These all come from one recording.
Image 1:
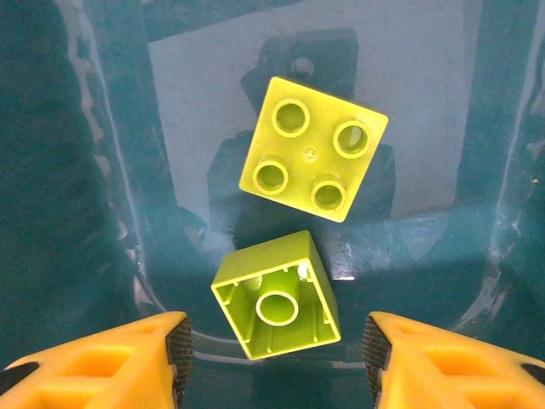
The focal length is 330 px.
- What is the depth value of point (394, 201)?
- 11.1 centimetres
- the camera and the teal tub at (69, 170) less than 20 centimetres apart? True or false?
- true
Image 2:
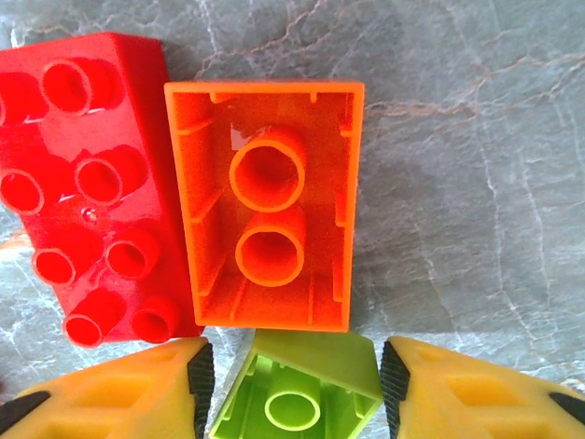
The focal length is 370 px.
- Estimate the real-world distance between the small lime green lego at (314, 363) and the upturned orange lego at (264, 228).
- 3.4 centimetres
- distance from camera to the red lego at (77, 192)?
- 7.1 centimetres
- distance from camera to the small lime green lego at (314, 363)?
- 8.1 centimetres
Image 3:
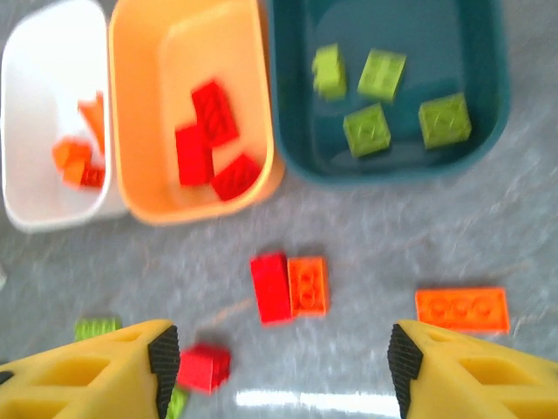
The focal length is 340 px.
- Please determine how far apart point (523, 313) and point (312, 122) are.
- 23.6 centimetres
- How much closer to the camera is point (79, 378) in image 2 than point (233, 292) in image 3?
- 28.1 centimetres
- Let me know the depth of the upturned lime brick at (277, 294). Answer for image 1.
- 11.2 centimetres
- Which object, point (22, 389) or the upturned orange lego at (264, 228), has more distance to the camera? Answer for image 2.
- point (22, 389)
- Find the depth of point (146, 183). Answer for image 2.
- 7.0 centimetres
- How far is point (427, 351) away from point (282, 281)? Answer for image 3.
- 24.4 centimetres
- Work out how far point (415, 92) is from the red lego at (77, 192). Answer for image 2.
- 7.2 centimetres
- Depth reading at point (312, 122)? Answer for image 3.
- 32.6 centimetres
